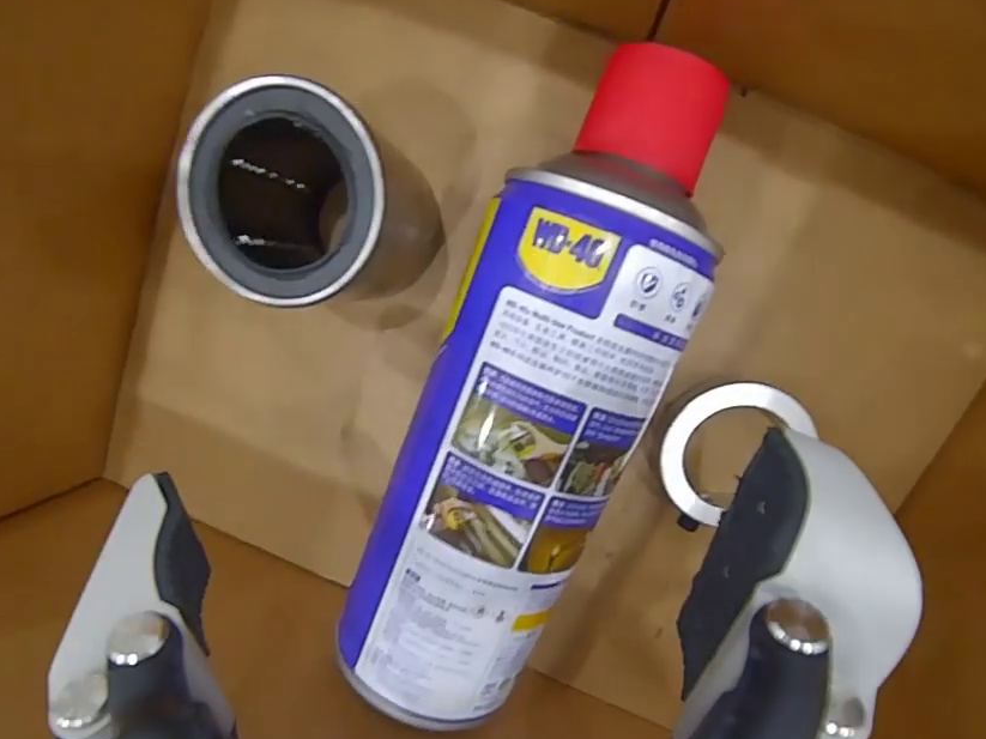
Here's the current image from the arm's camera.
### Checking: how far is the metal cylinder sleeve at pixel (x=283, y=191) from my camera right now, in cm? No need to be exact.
16

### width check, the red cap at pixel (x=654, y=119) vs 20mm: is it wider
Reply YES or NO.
YES

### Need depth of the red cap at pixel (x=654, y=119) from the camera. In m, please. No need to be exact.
0.14

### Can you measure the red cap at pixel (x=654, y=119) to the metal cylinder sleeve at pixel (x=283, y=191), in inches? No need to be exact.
4

